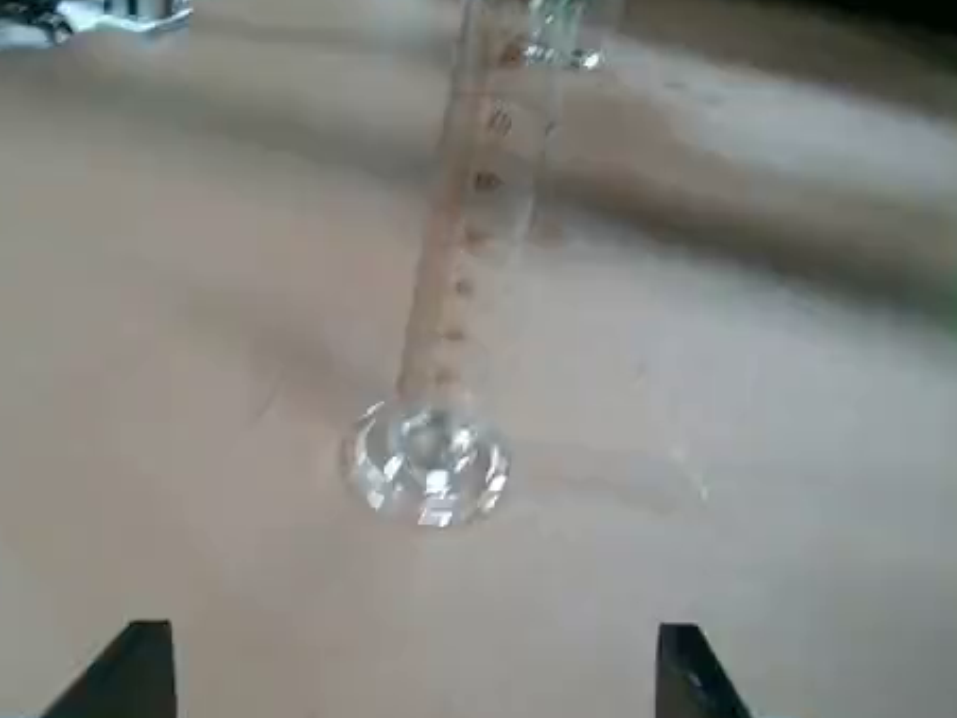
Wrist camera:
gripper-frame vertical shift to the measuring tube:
0.1 cm up
